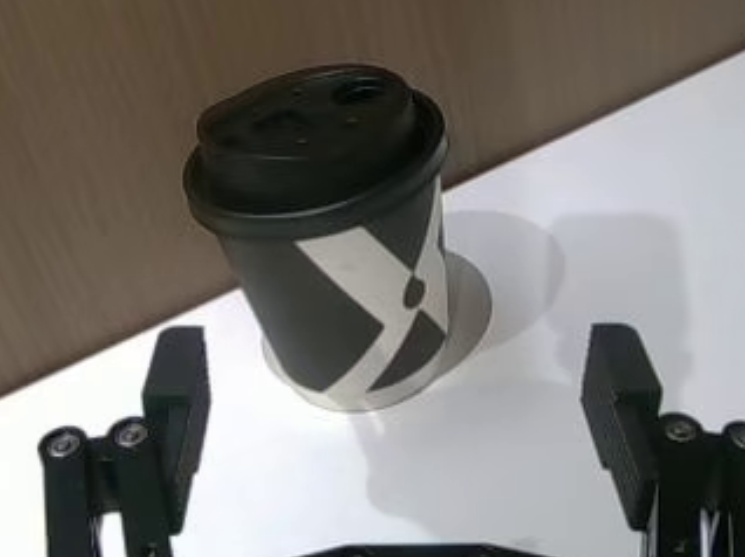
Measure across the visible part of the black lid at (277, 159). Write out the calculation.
Physical size ≈ 8.3 cm
Edge pixels: (185, 180), (441, 123)
Size in pixels = √((441 − 185)² + (180 − 123)²) = 262 px
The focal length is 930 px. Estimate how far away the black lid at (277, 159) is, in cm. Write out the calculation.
Depth = focal length × physical size ÷ size in pixels = 930 × 8.3 ÷ 262 = 29.5 cm
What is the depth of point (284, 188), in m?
0.270
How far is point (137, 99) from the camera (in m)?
0.356
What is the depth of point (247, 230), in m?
0.272
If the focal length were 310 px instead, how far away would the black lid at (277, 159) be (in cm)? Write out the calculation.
Depth = focal length × physical size ÷ size in pixels = 310 × 8.3 ÷ 262 = 9.8 cm
